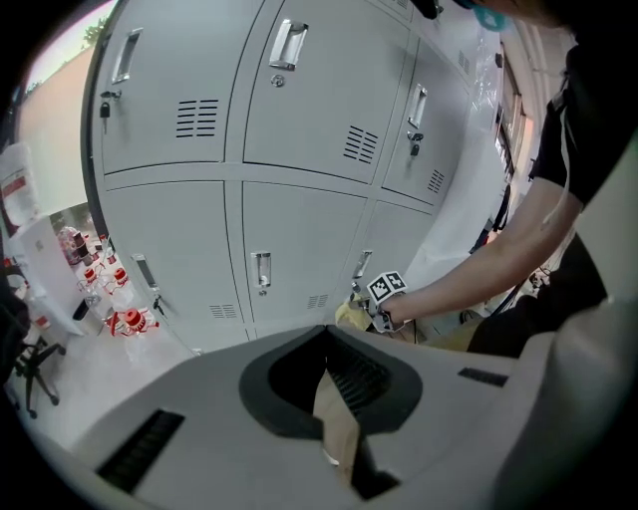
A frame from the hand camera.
| the spot at pixel (219, 323) depth from viewpoint | 394 mm. |
| nearer to lens (the spot at pixel (248, 210) / the spot at pixel (444, 236)) | The spot at pixel (248, 210). |
| the spot at pixel (396, 217) distance to camera | 397 mm. |
| range to the spot at pixel (392, 287) | 369 mm. |
| camera depth of the spot at pixel (348, 224) | 356 mm. |
| the spot at pixel (415, 154) z distance from camera | 263 mm. |
